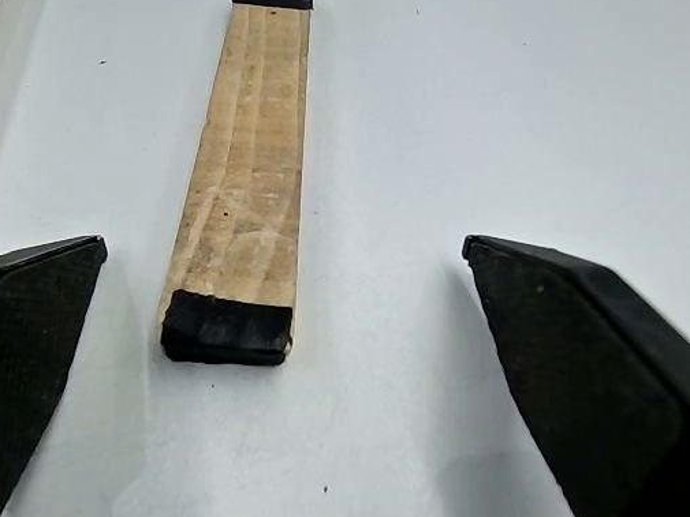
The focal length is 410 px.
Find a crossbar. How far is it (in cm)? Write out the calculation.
Location: (245, 158)
Edge pixels: (194, 163), (301, 172)
Size in pixels = √((301 - 194)² + (172 - 163)²) = 107 px
True size ≈ 2.7 cm
Depth = focal length × true size / size in pixels = 410 × 2.7 / 107 = 10.3 cm
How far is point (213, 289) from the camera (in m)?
0.09
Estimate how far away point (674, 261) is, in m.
0.11
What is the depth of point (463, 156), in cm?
12.2
